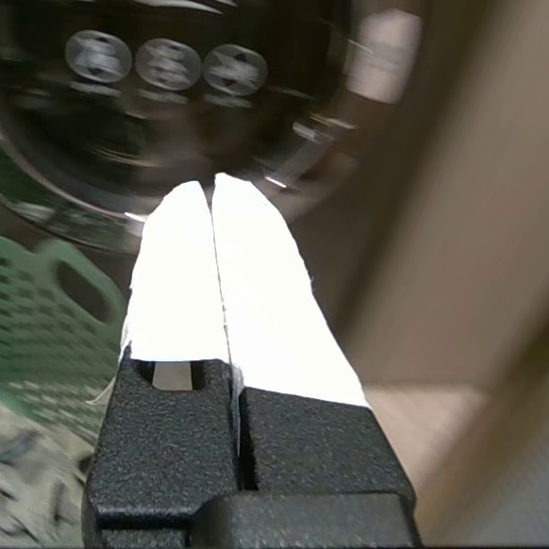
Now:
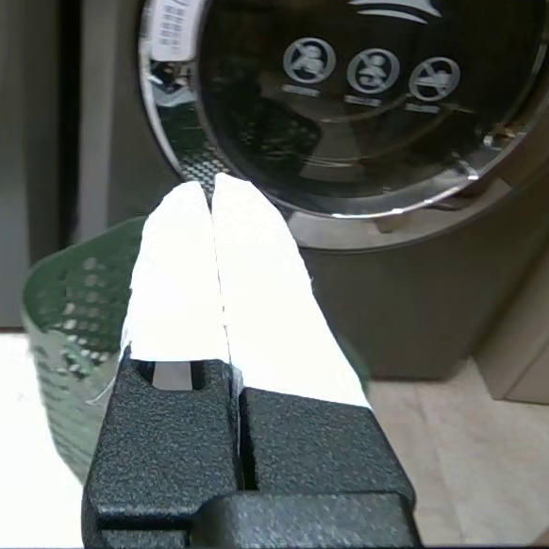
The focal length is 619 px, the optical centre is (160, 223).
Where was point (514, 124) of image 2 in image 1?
[329, 115]
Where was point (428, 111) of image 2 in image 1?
[241, 106]
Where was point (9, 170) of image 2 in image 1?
out of view
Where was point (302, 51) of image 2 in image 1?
[86, 46]
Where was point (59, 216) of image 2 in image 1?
out of view
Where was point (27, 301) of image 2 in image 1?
out of view
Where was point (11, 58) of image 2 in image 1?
out of view
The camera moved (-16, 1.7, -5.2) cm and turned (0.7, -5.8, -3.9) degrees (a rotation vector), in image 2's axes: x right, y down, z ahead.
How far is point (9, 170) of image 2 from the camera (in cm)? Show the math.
In image 1: out of view, so can't triangulate
Depth by eye ≈ 86.3 cm
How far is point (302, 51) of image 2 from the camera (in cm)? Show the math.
In image 1: (86, 46)
Lens distortion: small
Without the rotation = (86, 46) rotated by (-0.7, 5.8, 3.9) degrees = (161, 53)
Disparity in x = 161 - 302 = -141 px
Pixels from centre = 161 - 160 = 1 px
Depth = (focal length * move right - pixels from centre * move ahead) / disparity = (619 * (-16) - 1 * (-5.2)) / (-141) = (-9904 - (-5.2)) / (-141) = -9898.8 / (-141) = 70.2 cm
